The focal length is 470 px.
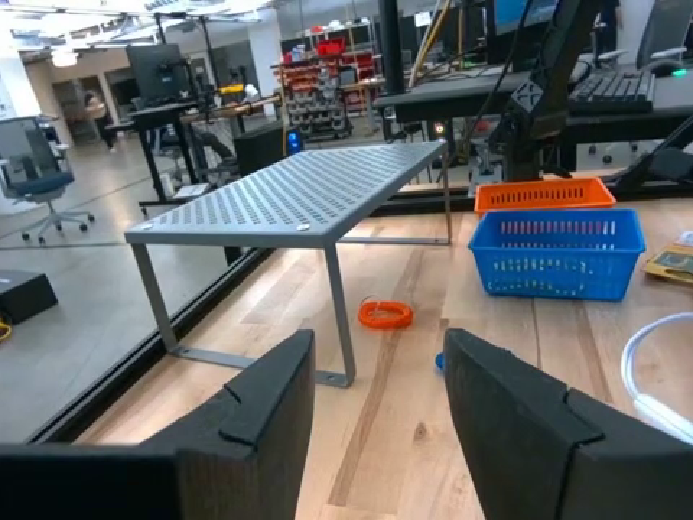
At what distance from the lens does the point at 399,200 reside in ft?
2.62

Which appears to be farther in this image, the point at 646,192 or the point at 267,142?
the point at 267,142

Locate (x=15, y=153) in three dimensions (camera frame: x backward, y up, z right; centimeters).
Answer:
(-364.9, 84.4, -263.9)

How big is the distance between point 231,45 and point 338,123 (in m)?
1.18

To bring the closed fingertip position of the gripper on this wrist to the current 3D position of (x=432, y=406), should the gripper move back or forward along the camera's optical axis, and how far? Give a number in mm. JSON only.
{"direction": "forward", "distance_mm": 239}

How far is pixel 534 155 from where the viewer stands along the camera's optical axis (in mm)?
691

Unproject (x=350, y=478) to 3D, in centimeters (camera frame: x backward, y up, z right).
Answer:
(-29.8, -14.1, 0.2)

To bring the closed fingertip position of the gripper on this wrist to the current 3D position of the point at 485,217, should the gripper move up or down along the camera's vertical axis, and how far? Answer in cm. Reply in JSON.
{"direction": "up", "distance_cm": 6.9}

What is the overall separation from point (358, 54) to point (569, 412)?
428.8 cm

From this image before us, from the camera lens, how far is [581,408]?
6.8cm

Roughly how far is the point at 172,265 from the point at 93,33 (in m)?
2.67

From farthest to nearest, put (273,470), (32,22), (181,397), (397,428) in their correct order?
1. (32,22)
2. (181,397)
3. (397,428)
4. (273,470)

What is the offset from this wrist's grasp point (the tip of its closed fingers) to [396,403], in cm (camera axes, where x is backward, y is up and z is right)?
(-24.7, -9.0, 3.0)

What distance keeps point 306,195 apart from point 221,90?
4.05m

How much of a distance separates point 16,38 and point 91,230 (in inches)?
74.62

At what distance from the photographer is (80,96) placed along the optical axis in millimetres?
4561

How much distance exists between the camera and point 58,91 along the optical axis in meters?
4.54

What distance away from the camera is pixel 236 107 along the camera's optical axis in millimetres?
4039

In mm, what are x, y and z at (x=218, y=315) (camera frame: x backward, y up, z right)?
(-539, -65, -148)

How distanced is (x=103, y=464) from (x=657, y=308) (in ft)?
1.58

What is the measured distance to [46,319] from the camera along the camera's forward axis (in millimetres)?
2666

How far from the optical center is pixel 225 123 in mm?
4474

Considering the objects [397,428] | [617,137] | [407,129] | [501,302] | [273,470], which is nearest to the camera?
[273,470]

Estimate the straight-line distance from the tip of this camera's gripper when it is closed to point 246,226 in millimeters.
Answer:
289

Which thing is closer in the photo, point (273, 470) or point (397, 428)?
point (273, 470)

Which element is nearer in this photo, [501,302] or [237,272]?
[501,302]

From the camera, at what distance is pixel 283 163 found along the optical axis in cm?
61.1
